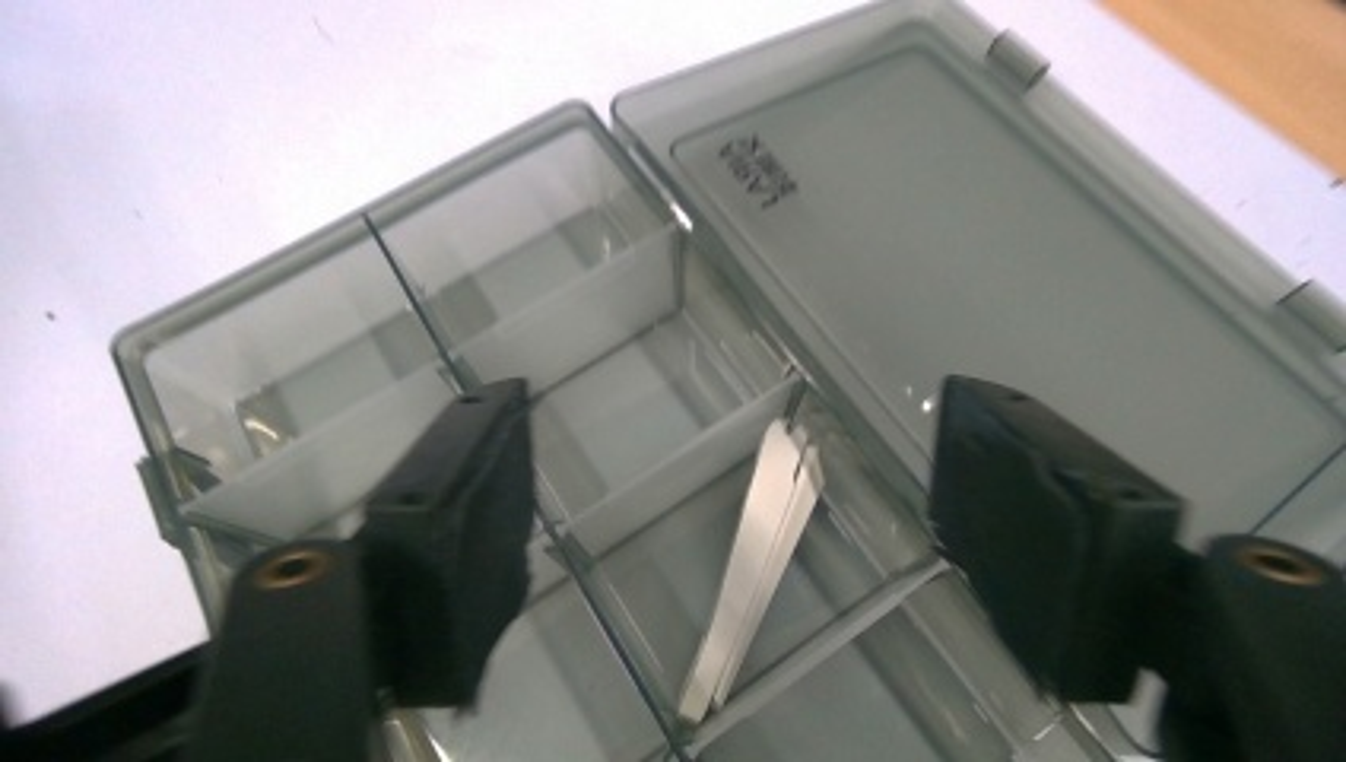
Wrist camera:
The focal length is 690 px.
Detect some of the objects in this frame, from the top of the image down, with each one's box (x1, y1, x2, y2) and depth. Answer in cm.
clear plastic compartment box: [114, 0, 1346, 759], 20.5 cm
silver metal tweezers: [679, 419, 822, 724], 17.5 cm

